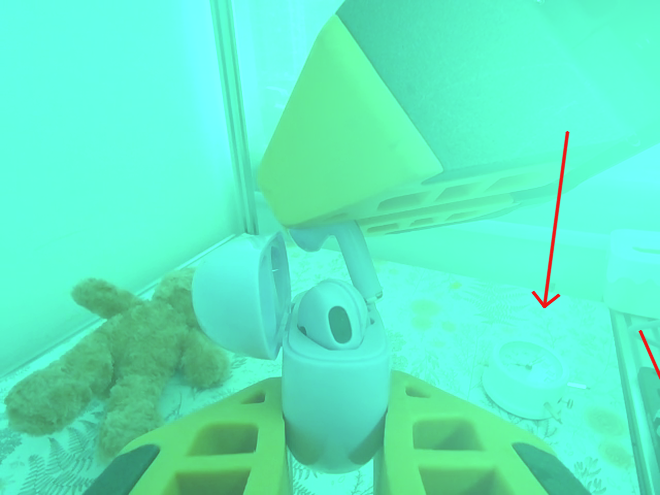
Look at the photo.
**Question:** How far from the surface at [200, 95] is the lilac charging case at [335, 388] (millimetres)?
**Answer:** 851

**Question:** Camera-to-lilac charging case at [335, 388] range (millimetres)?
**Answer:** 67

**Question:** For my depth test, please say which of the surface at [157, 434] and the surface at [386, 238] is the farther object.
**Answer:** surface at [386, 238]

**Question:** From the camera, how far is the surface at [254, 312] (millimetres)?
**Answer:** 71

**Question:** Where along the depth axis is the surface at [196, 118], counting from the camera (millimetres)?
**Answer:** 814

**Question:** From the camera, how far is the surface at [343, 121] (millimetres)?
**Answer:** 76

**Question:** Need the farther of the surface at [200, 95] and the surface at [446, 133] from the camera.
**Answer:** surface at [200, 95]

